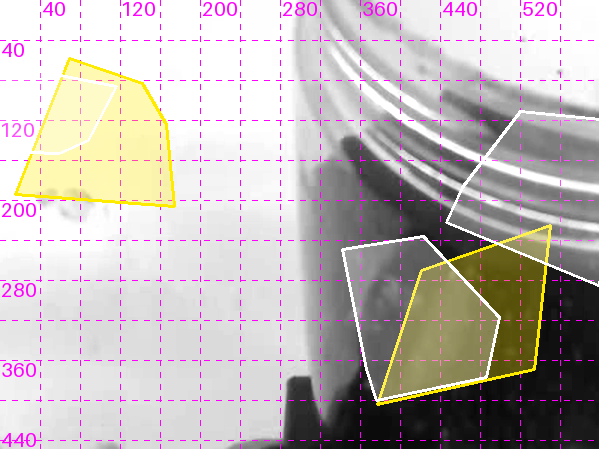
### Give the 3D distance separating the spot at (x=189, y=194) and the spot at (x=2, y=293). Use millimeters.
74 mm

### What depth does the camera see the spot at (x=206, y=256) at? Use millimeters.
318 mm

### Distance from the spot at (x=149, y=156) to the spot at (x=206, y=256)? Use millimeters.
51 mm

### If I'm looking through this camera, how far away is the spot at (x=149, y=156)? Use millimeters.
345 mm

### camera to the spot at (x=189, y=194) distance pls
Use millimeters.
334 mm

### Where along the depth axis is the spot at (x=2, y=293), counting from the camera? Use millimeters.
314 mm

